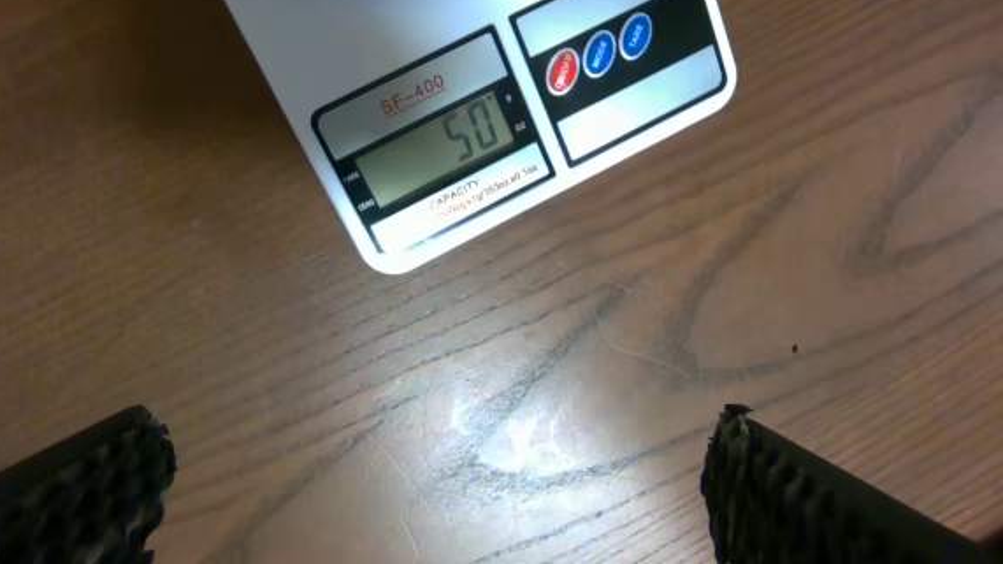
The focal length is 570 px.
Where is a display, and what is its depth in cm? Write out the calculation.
Position in the image: (466, 136)
Edge pixels: (369, 185), (504, 118)
Span in the image = √((504 − 369)² + (185 − 118)²) = 151 px
Real span ≈ 5.1 cm
Distance = focal length × real span ÷ span in the image = 570 × 5.1 ÷ 151 = 19.3 cm
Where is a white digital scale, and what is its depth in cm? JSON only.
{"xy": [485, 60], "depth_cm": 18.7}
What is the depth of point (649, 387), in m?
0.233
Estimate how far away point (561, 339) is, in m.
0.225
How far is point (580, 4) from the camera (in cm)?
18.9
